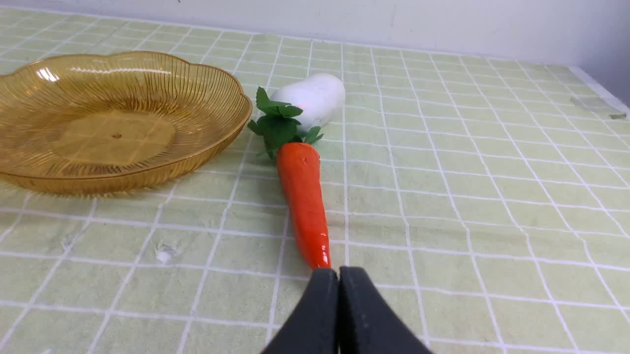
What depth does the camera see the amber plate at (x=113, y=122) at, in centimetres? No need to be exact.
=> 45 cm
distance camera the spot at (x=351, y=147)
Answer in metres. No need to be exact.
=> 0.46 m
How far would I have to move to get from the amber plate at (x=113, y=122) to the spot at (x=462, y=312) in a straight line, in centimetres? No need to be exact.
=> 37 cm
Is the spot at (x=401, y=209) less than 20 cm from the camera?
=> no
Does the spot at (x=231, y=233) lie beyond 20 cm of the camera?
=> yes
